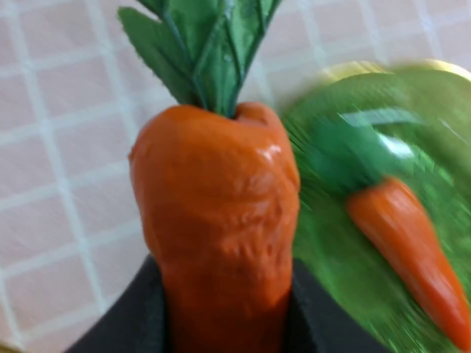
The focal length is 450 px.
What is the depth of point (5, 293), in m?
0.241
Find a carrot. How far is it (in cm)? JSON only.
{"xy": [216, 192], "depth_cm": 8.0}
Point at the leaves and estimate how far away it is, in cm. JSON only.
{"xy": [212, 47], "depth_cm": 9.1}
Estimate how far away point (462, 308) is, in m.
0.296
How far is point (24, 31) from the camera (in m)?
0.259
